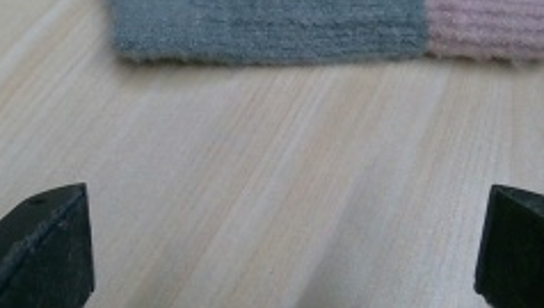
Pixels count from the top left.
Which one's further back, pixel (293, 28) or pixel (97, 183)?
pixel (293, 28)
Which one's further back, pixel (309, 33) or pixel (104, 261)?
pixel (309, 33)
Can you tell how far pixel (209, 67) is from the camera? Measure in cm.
15.7
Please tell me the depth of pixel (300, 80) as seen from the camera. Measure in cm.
16.0
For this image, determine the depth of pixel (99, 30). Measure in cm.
15.6
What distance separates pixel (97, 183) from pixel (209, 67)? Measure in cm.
5.1
